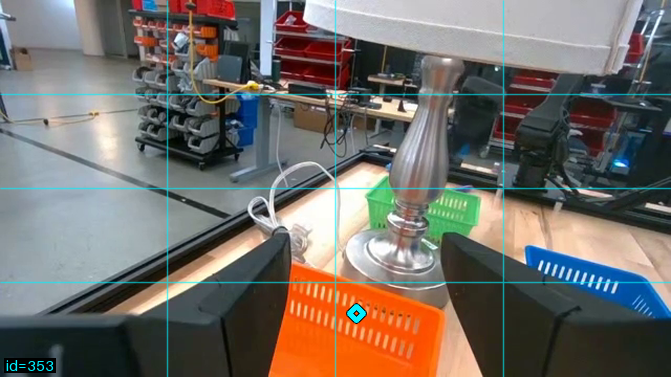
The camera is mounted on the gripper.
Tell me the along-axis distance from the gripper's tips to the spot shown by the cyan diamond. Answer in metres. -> 0.144 m
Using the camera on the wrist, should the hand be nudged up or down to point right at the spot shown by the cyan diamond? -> Down
